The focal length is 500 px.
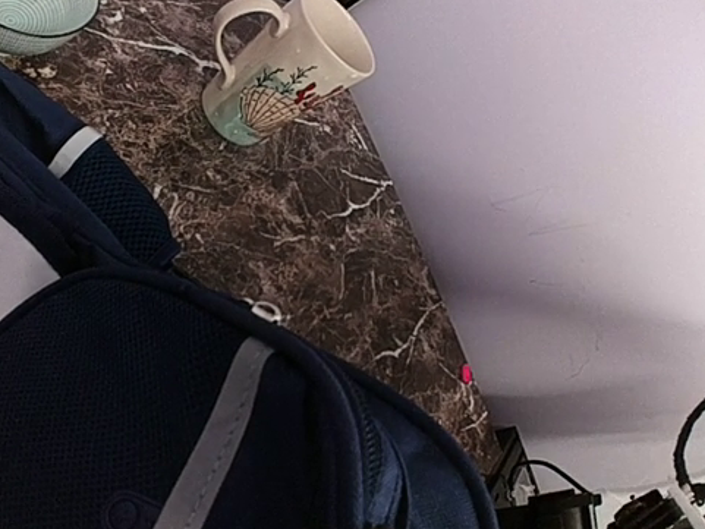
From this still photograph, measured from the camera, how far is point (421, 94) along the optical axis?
716mm

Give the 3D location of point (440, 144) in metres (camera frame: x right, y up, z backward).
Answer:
(0.129, 0.175, -0.714)

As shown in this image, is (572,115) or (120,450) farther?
(572,115)

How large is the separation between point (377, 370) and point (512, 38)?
0.48 m

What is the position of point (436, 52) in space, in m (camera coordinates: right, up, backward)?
(0.124, 0.314, -0.693)

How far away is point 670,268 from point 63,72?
2.287 ft

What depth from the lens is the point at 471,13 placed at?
0.65m

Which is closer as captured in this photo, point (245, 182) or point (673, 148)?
point (245, 182)

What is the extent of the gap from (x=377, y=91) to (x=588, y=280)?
0.42 m

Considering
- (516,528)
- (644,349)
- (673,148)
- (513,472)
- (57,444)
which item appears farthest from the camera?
(513,472)

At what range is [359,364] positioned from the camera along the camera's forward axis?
1.572ft

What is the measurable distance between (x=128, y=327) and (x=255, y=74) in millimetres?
291

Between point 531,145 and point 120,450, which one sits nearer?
point 120,450

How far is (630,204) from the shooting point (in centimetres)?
58.7

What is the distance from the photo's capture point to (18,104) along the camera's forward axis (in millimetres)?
202

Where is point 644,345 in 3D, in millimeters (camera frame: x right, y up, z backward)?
(397, -106, -599)

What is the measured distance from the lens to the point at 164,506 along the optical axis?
4.67 inches

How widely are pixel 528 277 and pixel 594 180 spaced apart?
163 mm

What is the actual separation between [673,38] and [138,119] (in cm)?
63.1

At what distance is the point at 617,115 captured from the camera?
1.892 feet

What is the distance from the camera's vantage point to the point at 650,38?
53.3 centimetres

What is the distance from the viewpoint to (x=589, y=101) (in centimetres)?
59.3

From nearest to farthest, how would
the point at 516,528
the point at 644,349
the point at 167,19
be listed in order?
the point at 167,19, the point at 516,528, the point at 644,349
